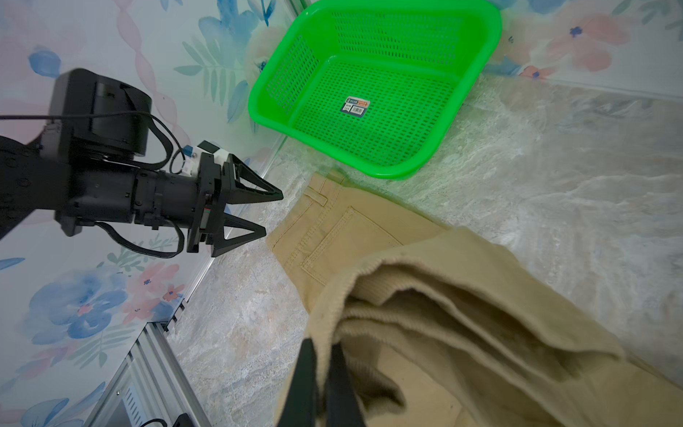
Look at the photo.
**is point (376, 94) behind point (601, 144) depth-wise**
yep

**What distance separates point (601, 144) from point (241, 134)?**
around 57.6 centimeters

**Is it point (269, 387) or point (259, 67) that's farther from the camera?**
point (259, 67)

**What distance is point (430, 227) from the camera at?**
around 36.2 centimeters

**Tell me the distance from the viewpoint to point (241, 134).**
around 51.3 centimeters

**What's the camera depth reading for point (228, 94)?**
around 46.1 centimeters

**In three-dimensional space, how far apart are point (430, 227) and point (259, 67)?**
around 43.9 centimeters

